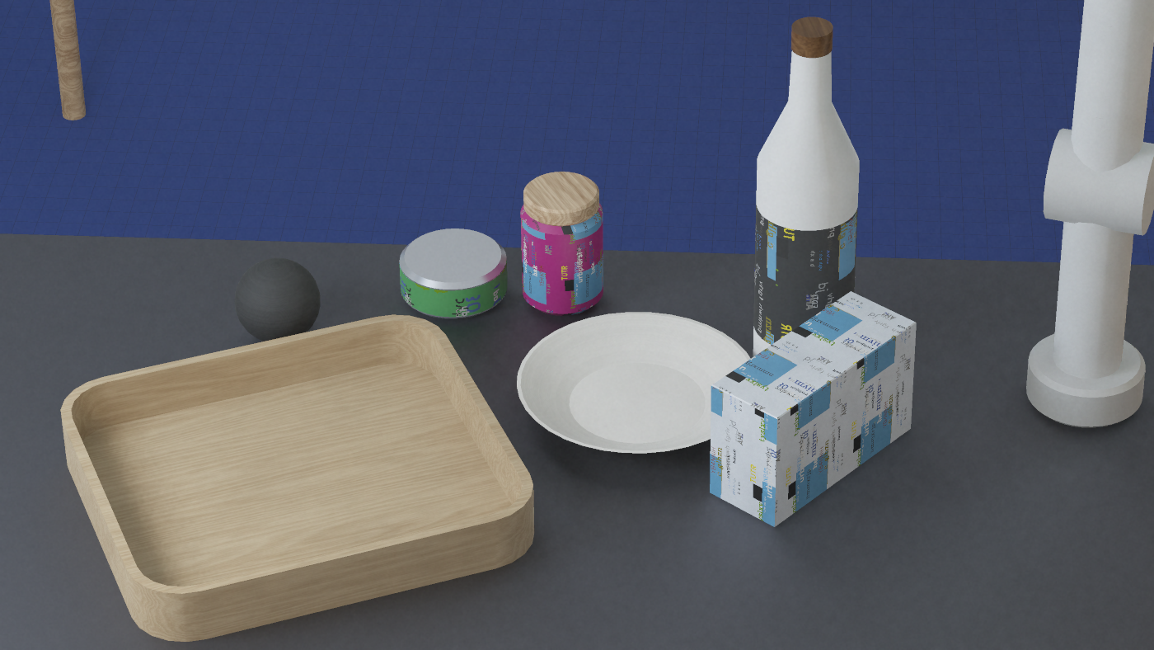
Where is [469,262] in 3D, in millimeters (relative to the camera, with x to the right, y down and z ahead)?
(-85, -49, 2774)

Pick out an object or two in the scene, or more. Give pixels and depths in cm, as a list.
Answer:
- jar (562,243): 272.8 cm
- can (453,273): 276.2 cm

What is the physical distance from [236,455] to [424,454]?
141mm

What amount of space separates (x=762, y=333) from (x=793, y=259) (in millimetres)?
82

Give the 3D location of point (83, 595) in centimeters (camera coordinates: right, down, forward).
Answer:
(-35.0, 19.2, 249.6)

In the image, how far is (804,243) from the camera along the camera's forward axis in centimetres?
260.4

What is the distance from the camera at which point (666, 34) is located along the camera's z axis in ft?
14.376

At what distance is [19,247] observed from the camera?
2.864 metres

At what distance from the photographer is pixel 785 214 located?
102.15 inches

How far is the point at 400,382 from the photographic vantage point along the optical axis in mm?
2698

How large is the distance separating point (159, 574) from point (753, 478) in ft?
1.418

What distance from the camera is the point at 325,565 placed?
2457mm

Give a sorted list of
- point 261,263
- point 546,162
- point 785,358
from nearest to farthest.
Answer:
point 785,358, point 261,263, point 546,162

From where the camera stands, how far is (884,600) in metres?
2.481

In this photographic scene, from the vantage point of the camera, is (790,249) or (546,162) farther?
(546,162)

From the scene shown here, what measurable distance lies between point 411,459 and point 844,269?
35.3 centimetres

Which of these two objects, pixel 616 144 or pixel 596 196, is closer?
pixel 596 196

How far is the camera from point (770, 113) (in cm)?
422.4
